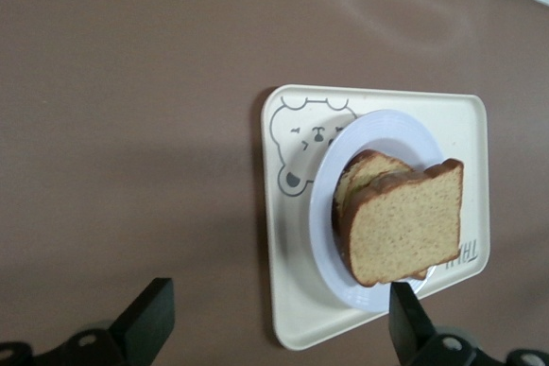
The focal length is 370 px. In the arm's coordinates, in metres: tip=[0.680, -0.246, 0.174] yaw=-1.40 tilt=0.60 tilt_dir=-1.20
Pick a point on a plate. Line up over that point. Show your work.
Plate: pixel (391, 132)
Spot straight below the gripper: (177, 239)
Gap right in the image ~ 0.228 m
Gap up in the image ~ 0.099 m
Image right, in the arm's axes = (cos(yaw), sin(yaw)) = (cos(-1.40), sin(-1.40)) = (0.170, -0.985)
Image up, in the arm's axes = (-sin(yaw), cos(yaw)) = (0.985, 0.170)
Move = gap right * image right + gap up * image up = 0.228 * (0.170, -0.985) + 0.099 * (0.985, 0.170) = (0.136, -0.208) m
Target = tip + move = (0.680, -0.246) + (0.136, -0.208) = (0.816, -0.454) m
Distance to move = sqrt(0.136**2 + (-0.208)**2) = 0.249 m
Lined up to begin with (within 0.02 m)? 0.249 >= 0.02, so no
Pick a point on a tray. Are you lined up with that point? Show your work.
Tray: pixel (303, 116)
Spot straight below the gripper: (177, 239)
Gap right in the image ~ 0.127 m
Gap up in the image ~ 0.113 m
Image right, in the arm's axes = (cos(yaw), sin(yaw)) = (cos(-1.40), sin(-1.40)) = (0.170, -0.985)
Image up, in the arm's axes = (-sin(yaw), cos(yaw)) = (0.985, 0.170)
Move = gap right * image right + gap up * image up = 0.127 * (0.170, -0.985) + 0.113 * (0.985, 0.170) = (0.133, -0.106) m
Target = tip + move = (0.680, -0.246) + (0.133, -0.106) = (0.813, -0.352) m
Distance to move = sqrt(0.133**2 + (-0.106)**2) = 0.170 m
Lined up (within 0.02 m)? 0.170 >= 0.02, so no
